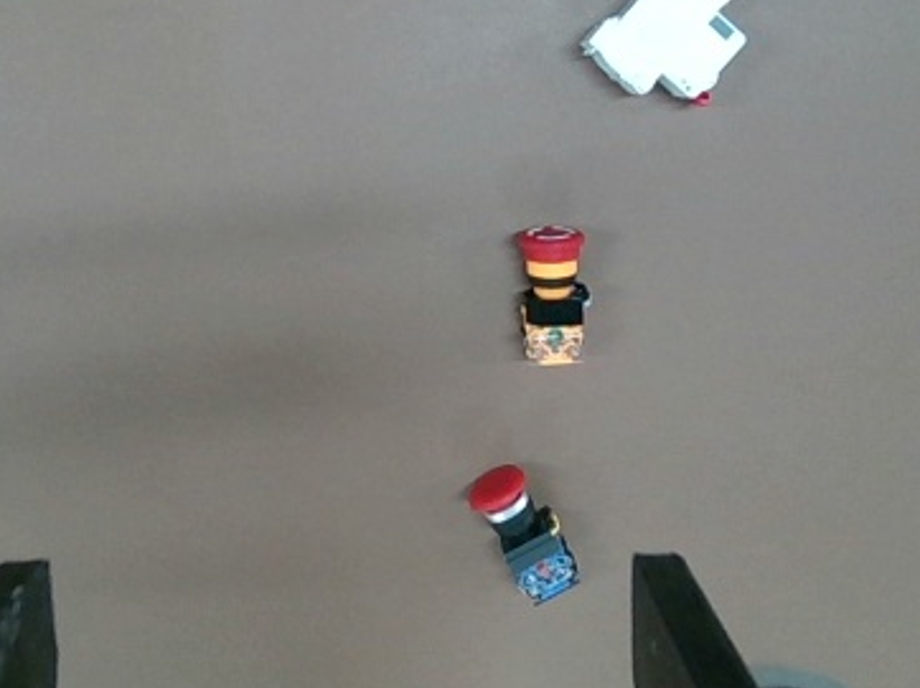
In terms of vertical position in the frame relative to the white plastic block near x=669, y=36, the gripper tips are further down.
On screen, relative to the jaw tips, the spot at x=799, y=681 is lower.
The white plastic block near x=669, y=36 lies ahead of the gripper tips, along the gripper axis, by 39.2 centimeters.
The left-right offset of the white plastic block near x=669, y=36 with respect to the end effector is 15.9 centimeters right.
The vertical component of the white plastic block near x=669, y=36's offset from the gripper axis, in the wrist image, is 11.5 centimeters up.
